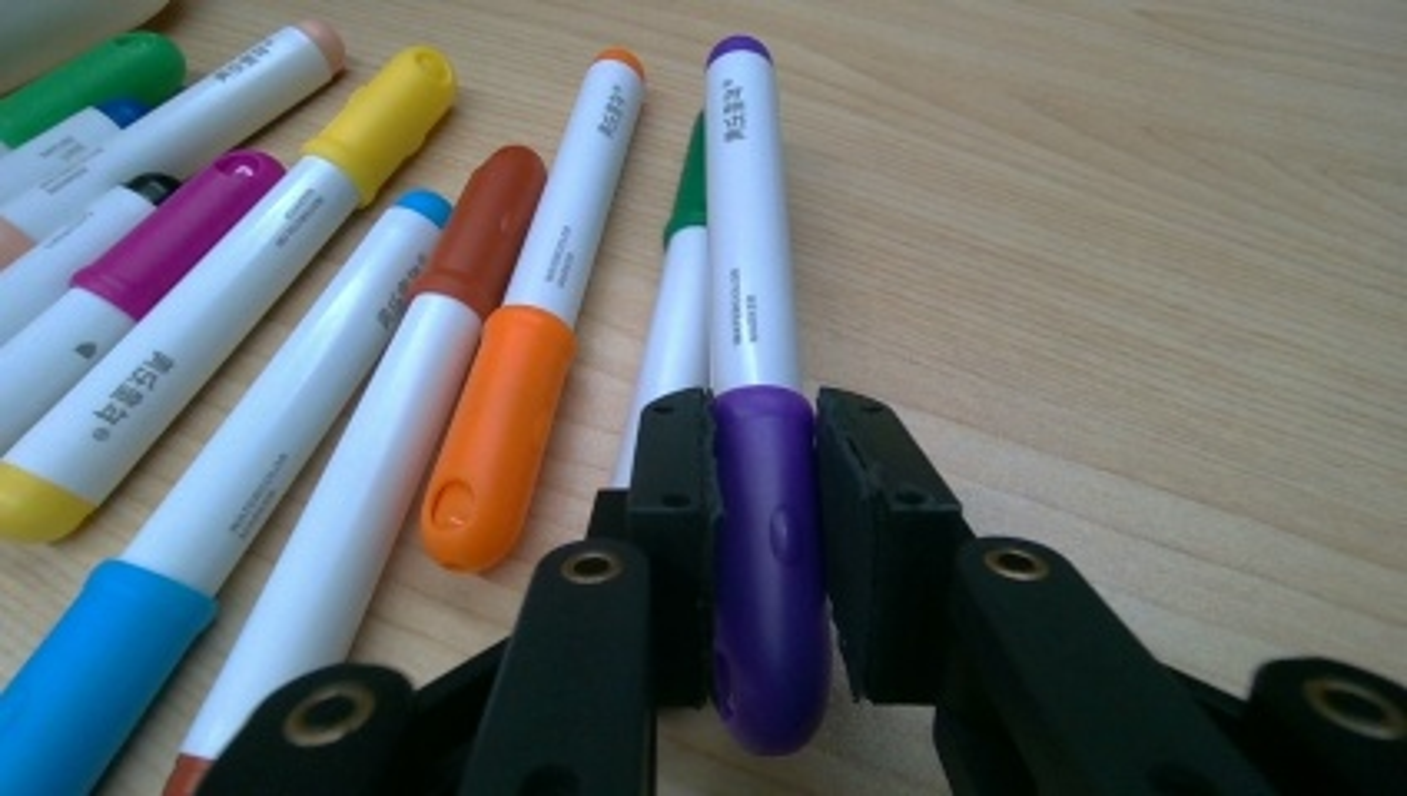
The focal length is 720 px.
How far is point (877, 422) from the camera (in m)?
0.085
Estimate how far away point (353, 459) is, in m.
0.118
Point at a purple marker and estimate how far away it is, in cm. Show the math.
Pixel: (51, 353)
Edge pixels: (98, 264), (145, 310)
Size in pixels = √((145 - 98)² + (310 - 264)²) = 66 px
Physical size ≈ 1.3 cm
Depth = focal length × physical size / size in pixels = 720 × 1.3 / 66 = 14.2 cm
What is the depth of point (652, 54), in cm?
20.2
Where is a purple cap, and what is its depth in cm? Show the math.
Pixel: (164, 247)
Edge pixels: (107, 296), (253, 151)
Size in pixels = √((253 - 107)² + (296 - 151)²) = 206 px
Physical size ≈ 4.3 cm
Depth = focal length × physical size / size in pixels = 720 × 4.3 / 206 = 15.0 cm
